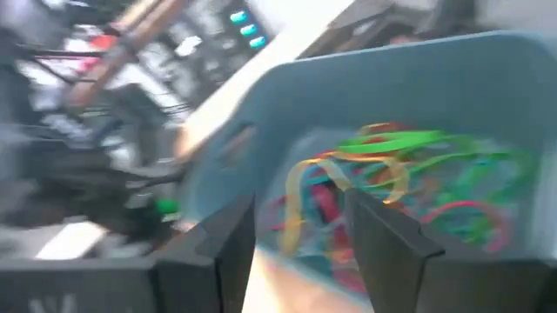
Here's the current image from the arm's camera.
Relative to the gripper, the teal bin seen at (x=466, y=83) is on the right.
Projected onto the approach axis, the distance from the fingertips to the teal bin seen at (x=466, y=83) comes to 74 mm.
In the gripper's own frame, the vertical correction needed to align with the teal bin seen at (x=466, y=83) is 37 mm up.
